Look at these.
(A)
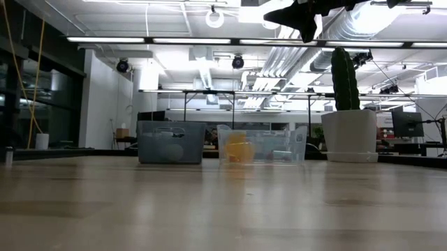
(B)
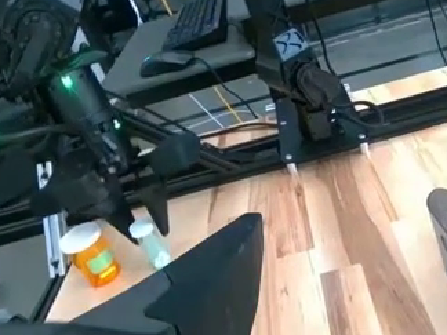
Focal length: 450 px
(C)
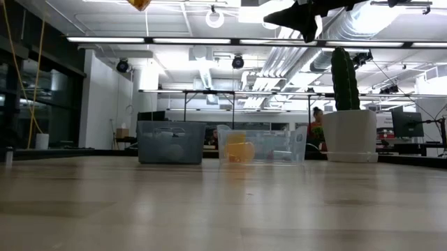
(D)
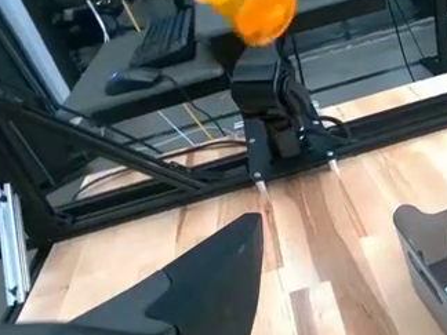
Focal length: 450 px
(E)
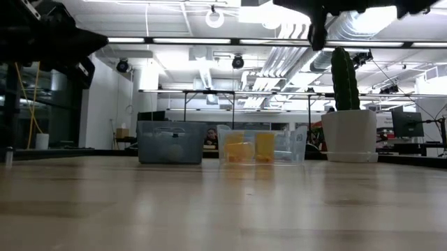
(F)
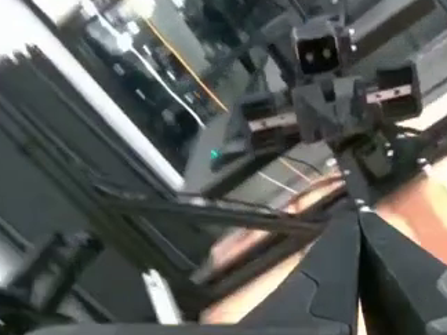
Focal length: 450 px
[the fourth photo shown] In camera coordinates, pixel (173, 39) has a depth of 1.108 metres.
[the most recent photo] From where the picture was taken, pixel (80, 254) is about 0.906 metres away.
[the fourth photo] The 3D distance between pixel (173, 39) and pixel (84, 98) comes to 0.253 metres.
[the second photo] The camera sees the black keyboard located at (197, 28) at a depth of 1.070 metres.
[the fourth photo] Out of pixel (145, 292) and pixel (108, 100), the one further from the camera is pixel (108, 100).
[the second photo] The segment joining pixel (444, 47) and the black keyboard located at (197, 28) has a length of 2.114 metres.
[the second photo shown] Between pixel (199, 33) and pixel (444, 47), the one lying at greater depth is pixel (444, 47).
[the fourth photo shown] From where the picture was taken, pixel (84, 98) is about 1.007 metres away.
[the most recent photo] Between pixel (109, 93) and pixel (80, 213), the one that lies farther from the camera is pixel (109, 93).
